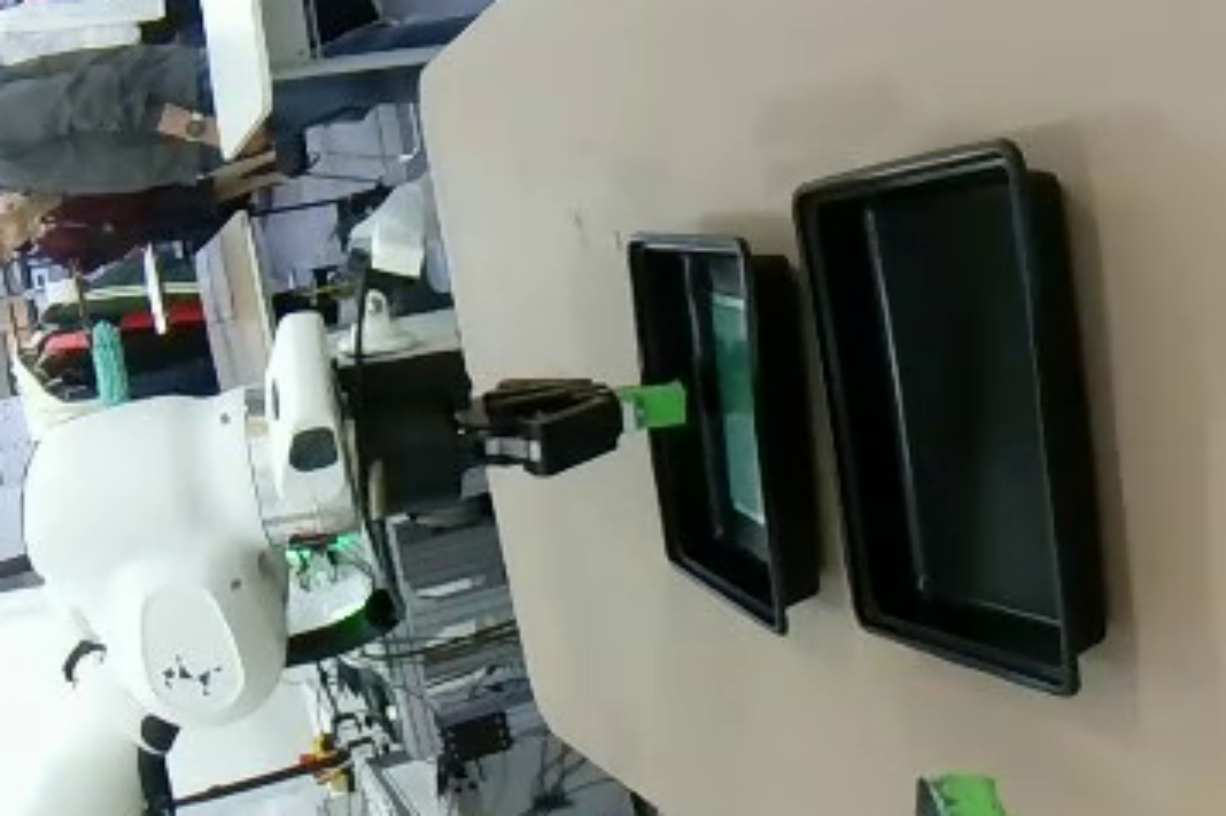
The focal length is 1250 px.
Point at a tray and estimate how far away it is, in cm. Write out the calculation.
Location: (938, 263)
Opposite edges: (921, 161), (997, 671)
Apparent span = √((997 - 921)² + (671 - 161)²) = 516 px
True span ≈ 19.0 cm
Distance = focal length × true span / apparent span = 1250 × 19.0 / 516 = 46.0 cm
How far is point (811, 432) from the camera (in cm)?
58.1
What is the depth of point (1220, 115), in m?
0.325
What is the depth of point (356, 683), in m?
2.843
